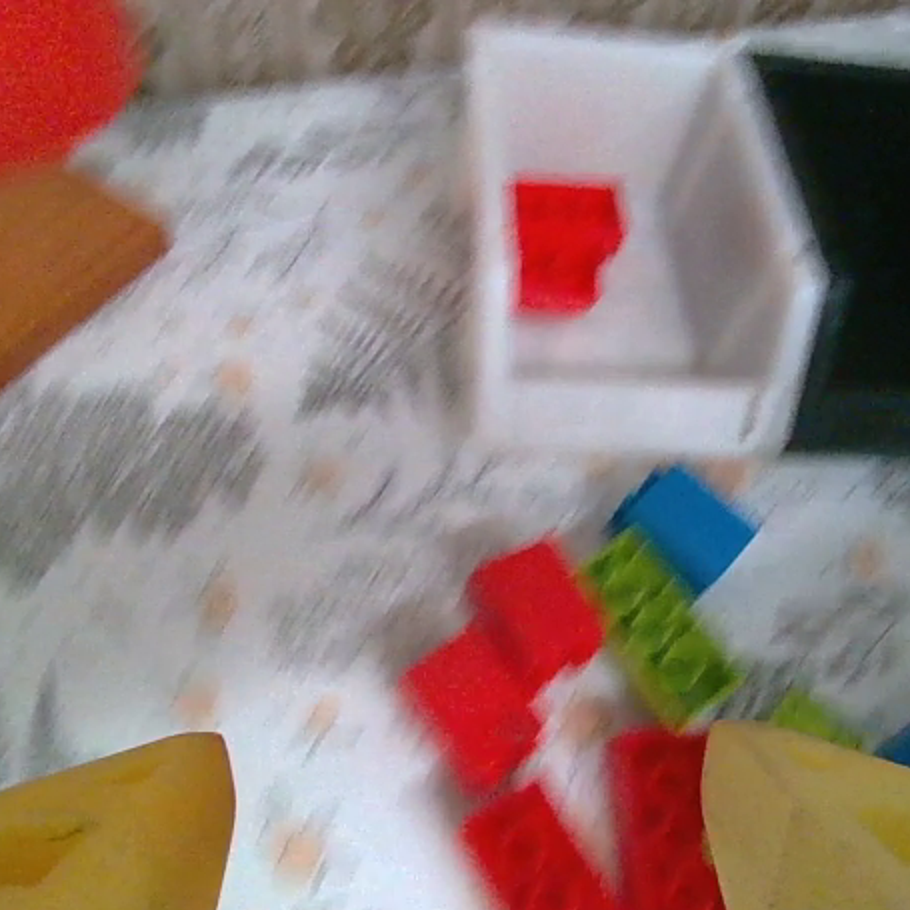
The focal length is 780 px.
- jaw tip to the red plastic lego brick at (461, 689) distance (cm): 15
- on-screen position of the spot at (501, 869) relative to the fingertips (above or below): below
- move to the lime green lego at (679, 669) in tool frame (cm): right: 7 / down: 10 / forward: 14
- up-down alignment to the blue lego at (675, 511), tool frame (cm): down: 6
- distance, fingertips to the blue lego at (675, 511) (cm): 20
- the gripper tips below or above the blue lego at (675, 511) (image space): below
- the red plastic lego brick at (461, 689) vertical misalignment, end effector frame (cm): down: 9
